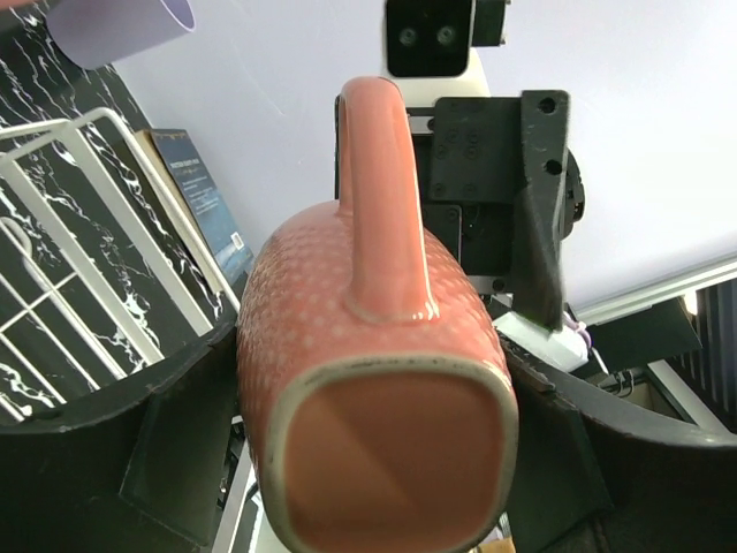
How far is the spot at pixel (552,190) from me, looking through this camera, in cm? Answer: 17.5 cm.
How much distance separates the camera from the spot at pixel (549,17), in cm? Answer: 59.5 cm.
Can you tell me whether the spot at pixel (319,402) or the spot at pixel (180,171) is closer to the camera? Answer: The spot at pixel (319,402).
